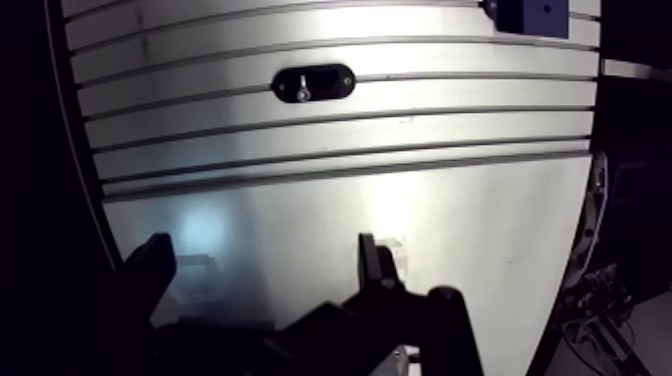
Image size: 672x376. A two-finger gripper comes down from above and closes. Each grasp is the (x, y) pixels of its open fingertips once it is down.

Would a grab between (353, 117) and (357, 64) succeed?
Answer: No

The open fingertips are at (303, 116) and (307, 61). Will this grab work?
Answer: Yes

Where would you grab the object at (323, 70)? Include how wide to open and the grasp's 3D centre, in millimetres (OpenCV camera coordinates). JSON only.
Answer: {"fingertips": [[306, 60], [306, 117]], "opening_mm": 72, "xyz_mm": [-31, -134, 460]}

